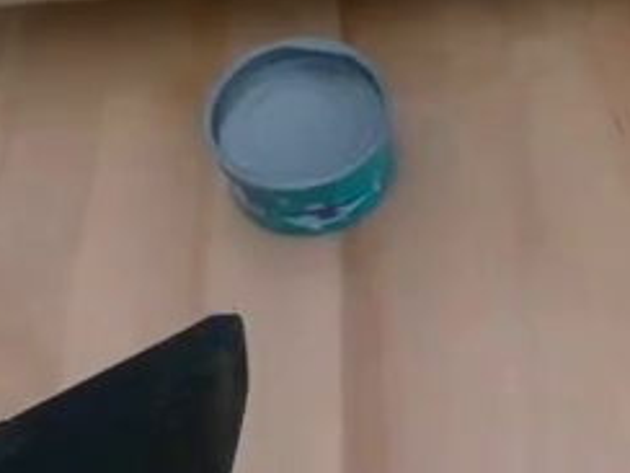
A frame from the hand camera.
Can you tell how far the spot at (x=574, y=345) is from the camera? (Unit: meters) Just the number. -> 0.269
Need depth of the spot at (x=223, y=81) from the camera. (Unit: meters) Just the number. -> 0.302
how far away is the spot at (x=515, y=236) from the camera in this shot
(Unit: meters) Just the number. -> 0.291
Depth reading at the spot at (x=334, y=213)? (Unit: meters) Just the number. -> 0.293
Depth comparison between the spot at (x=52, y=202) and the spot at (x=362, y=329): which is farther? -> spot at (x=52, y=202)
